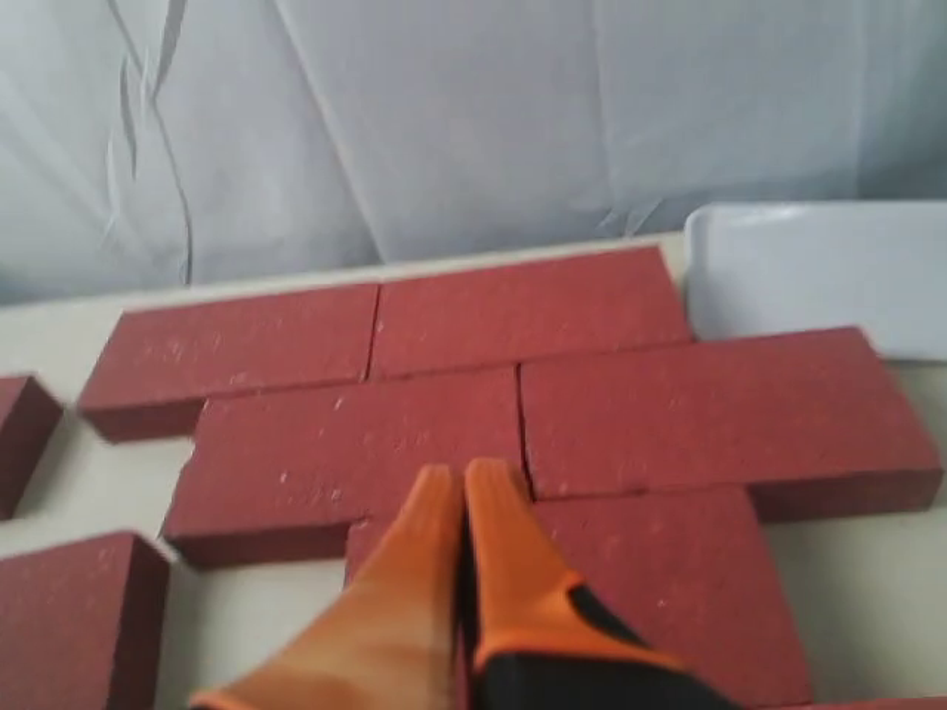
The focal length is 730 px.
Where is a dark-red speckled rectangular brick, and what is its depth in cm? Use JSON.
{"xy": [607, 302], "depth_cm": 56.4}
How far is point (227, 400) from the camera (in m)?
0.56
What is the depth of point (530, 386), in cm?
51.4
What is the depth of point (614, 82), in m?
0.64
